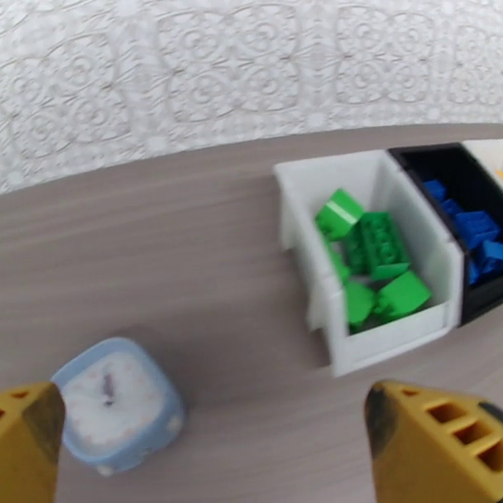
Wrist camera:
With respect to the gripper tips, the lateral displacement of the small blue clock at (117,406) is 6.6 centimeters left.
Looking through the wrist camera, the vertical separation between the gripper's forward line and the small blue clock at (117,406) is 12.1 centimeters down.
In the pointing direction, the distance still to close between the jaws and the small blue clock at (117,406) is 8.2 centimeters.
